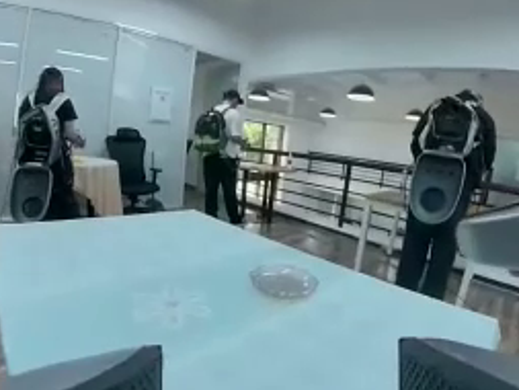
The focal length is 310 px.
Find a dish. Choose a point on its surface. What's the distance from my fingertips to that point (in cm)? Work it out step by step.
Where the fingertips would meet: at (301, 343), depth ≈ 11.0 cm
Dish: at (284, 282), depth ≈ 70.7 cm
Ahead = object depth − fingertip depth = 70.7 − 11.0 = 59.7 cm
Right of the fingertips ≈ 0.2 cm
Down from the fingertips ≈ 13.6 cm
Straight-line distance = √(ahead² + right² + down²) = √(59.7² + 0.2² + 13.6²) = 61.2 cm
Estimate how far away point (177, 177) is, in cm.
400.3
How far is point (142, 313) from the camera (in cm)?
51.5
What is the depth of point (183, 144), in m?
3.981
